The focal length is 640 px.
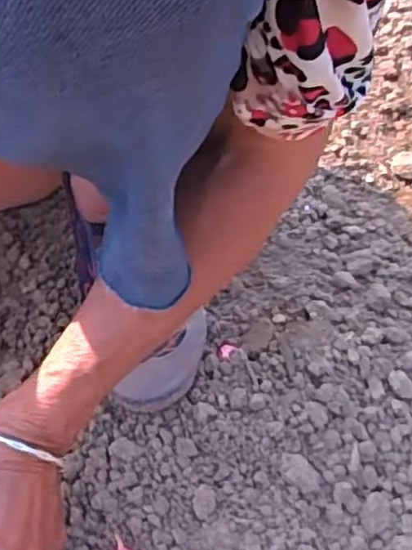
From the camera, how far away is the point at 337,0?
21.0cm

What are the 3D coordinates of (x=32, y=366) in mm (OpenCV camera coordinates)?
(-133, 70, 487)

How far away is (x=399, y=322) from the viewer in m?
0.549

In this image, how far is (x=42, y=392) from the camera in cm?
36.4

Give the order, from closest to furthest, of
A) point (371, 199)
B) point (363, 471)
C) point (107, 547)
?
point (107, 547)
point (363, 471)
point (371, 199)

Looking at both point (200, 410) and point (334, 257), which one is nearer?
point (200, 410)

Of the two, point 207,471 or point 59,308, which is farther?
point 59,308

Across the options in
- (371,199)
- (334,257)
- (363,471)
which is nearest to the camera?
(363,471)

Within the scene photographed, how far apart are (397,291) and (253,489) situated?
8.82 inches

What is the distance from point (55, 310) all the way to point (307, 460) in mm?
227

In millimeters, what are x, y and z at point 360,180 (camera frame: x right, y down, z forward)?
(154, -95, 648)

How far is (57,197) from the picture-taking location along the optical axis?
569 millimetres

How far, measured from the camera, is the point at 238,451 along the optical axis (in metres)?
0.459

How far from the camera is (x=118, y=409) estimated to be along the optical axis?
47.4 cm

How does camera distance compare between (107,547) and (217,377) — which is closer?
(107,547)

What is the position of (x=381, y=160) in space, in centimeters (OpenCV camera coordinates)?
(17.8, -11.6, 65.7)

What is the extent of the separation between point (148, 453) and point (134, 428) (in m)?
0.022

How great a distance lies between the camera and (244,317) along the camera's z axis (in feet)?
1.737

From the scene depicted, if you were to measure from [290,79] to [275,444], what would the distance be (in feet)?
0.964

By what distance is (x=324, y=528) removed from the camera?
0.444 m

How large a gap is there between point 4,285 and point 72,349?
0.189 metres

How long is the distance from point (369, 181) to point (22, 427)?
16.92 inches

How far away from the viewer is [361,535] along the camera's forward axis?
44.2cm
